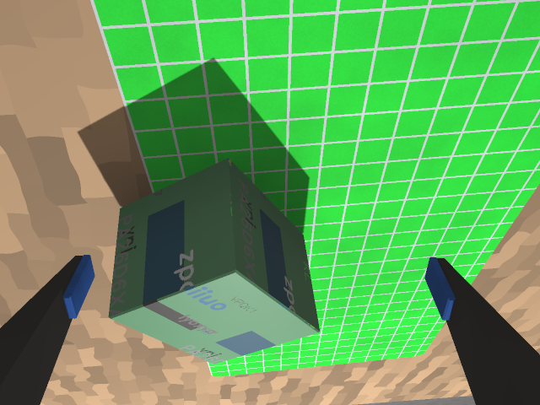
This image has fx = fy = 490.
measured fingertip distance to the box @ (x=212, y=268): 5.9 cm.
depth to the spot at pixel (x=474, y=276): 37.3 cm.
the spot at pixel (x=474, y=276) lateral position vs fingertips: Right: 16.1 cm.
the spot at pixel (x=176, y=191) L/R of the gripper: Left.
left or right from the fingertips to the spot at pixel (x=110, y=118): Left.
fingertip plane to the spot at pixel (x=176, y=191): 9.2 cm.
